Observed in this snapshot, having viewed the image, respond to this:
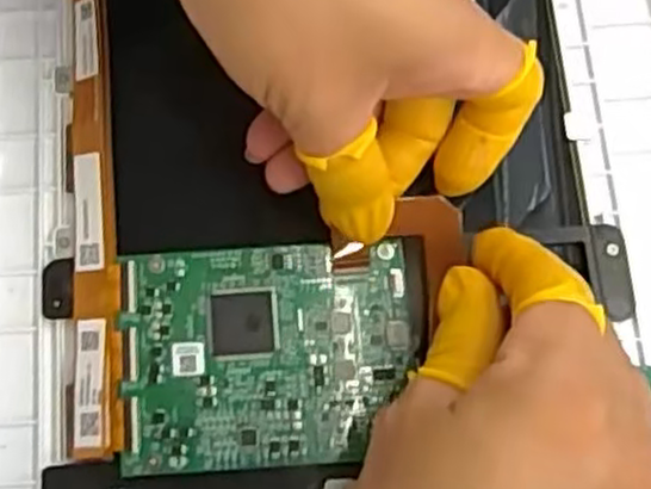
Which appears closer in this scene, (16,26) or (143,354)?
(143,354)

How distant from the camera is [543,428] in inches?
7.98

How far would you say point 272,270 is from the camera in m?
0.283

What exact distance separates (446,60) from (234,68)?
5.8cm

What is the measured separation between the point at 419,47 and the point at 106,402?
14.6 centimetres

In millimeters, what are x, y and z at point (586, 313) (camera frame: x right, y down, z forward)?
(67, 17, 227)

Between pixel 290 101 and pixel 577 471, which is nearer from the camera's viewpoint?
pixel 577 471

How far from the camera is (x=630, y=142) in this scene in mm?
309

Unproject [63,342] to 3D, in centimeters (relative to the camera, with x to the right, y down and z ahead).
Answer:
(-8.7, 3.3, 27.9)

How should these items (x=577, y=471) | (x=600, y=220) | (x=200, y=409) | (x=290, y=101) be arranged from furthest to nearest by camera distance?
1. (x=600, y=220)
2. (x=200, y=409)
3. (x=290, y=101)
4. (x=577, y=471)

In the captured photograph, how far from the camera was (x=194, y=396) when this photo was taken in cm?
27.3

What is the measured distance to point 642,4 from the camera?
0.320 m

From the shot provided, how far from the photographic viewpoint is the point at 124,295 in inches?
10.97

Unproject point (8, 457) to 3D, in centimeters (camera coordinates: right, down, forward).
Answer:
(-10.3, 6.9, 27.4)

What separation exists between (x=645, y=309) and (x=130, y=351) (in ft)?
0.561

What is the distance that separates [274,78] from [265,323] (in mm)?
88

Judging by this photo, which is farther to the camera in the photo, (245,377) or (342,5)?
(245,377)

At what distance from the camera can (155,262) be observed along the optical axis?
281 mm

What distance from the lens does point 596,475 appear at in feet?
0.663

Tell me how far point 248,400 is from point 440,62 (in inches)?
4.76

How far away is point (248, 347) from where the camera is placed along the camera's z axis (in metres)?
0.277

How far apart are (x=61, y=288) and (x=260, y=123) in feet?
0.284

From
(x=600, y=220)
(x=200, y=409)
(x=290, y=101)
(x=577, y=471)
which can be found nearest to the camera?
(x=577, y=471)
